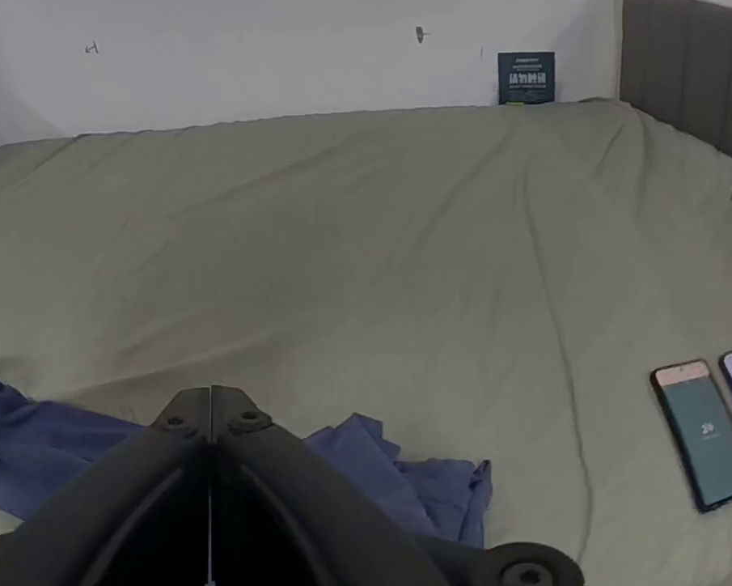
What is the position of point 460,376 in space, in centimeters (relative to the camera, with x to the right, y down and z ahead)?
(9.7, 8.4, 46.1)

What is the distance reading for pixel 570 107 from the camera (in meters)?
1.090

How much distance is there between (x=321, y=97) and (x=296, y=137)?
0.978ft

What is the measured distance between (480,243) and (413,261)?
0.103 meters

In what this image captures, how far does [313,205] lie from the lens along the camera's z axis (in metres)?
0.724

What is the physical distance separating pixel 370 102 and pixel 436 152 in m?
0.458

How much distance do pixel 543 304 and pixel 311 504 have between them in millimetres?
511

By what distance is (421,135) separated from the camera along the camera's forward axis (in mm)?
942

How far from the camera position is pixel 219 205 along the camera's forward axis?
0.733m

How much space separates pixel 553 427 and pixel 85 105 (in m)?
1.493

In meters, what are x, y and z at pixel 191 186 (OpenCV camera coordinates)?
(-0.324, -0.197, 0.798)

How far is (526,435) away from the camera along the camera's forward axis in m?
0.408

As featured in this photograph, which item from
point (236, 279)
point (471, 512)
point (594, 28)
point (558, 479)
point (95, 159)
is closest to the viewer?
point (471, 512)

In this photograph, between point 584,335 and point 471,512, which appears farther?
point 584,335

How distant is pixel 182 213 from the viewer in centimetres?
71.4

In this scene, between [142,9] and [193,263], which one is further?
[142,9]

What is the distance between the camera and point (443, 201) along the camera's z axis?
71.8 centimetres

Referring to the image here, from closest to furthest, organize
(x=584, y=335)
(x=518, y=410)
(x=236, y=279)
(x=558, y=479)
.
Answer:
(x=558, y=479) → (x=518, y=410) → (x=584, y=335) → (x=236, y=279)

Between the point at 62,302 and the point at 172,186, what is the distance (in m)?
0.361

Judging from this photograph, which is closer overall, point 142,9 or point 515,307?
point 515,307

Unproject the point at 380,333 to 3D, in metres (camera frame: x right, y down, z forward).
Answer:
(0.017, 0.043, 0.509)

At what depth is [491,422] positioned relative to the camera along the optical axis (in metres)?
0.420

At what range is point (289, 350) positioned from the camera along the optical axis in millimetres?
484
